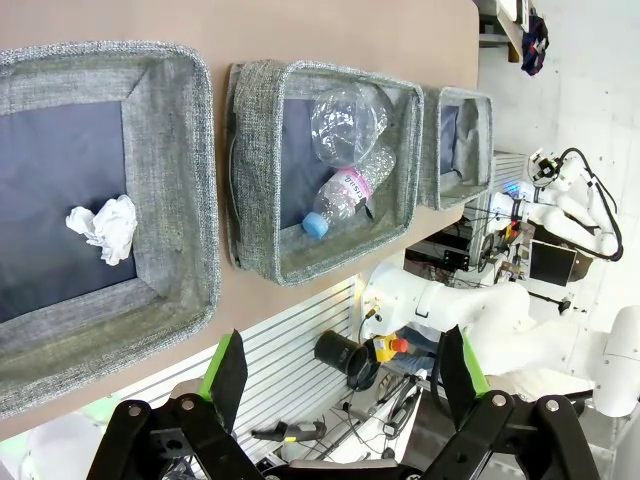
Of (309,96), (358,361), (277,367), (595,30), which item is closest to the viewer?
(309,96)

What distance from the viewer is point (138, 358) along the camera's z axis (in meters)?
0.239

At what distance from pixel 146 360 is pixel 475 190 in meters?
0.712

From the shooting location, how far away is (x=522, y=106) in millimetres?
2785

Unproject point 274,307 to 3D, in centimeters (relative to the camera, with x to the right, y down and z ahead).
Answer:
(-6.6, 8.3, 47.7)

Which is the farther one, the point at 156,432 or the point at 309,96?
the point at 309,96

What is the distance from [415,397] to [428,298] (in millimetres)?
511

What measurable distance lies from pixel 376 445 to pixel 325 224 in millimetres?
947

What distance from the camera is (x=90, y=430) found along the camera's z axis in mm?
401

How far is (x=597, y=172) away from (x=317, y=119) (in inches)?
126.78

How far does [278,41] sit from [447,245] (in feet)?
5.799

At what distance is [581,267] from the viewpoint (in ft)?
7.599

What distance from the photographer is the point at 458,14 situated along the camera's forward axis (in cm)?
67.9

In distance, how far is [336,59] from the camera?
0.437 metres

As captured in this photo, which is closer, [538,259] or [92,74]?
[92,74]

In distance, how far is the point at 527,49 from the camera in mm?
1777

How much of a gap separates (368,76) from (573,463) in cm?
39.1

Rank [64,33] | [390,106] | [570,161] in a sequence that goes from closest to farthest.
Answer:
[64,33], [390,106], [570,161]

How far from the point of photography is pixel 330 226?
1.652 feet

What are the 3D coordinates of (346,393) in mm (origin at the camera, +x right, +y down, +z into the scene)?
(68, 446, 1032)

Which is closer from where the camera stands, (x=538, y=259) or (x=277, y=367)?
(x=277, y=367)

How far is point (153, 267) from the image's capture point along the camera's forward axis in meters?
0.310

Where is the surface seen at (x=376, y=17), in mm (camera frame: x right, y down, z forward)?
(80, -344, 471)
